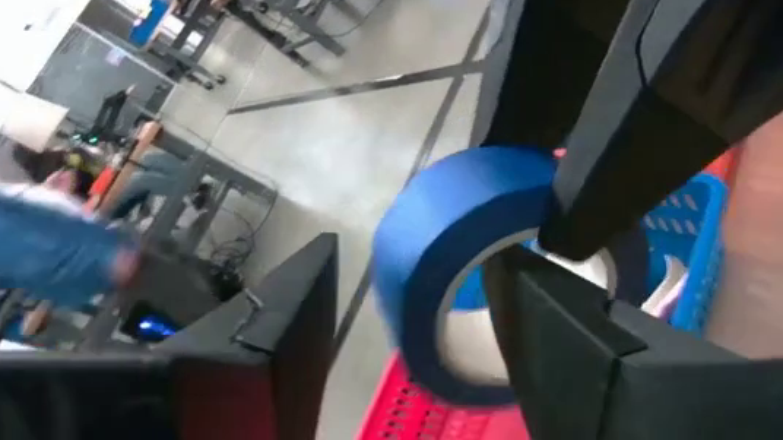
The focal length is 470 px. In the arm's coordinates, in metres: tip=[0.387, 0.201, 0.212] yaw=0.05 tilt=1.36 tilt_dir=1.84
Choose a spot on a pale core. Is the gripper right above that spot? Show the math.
Pale core: pixel (469, 331)
Going straight down, the gripper lands at: (421, 263)
Error right in the picture ≈ -0.004 m
Error up in the picture ≈ -0.005 m
Picture right, in the arm's axes = (cos(yaw), sin(yaw)) = (cos(0.05), sin(0.05)) = (0.999, 0.050)
Picture up, in the arm's axes = (-sin(yaw), cos(yaw)) = (-0.050, 0.999)
Move = error right × picture right + error up × picture up = -0.004 × (0.999, 0.050) + (-0.005) × (-0.050, 0.999) = (-0.004, -0.005) m
Target = tip + move = (0.387, 0.201) + (-0.004, -0.005) = (0.383, 0.196) m
Length of the move = √((-0.004)² + (-0.005)²) = 0.006 m
Lined up (within 0.02 m)? 0.006 < 0.02, so yes
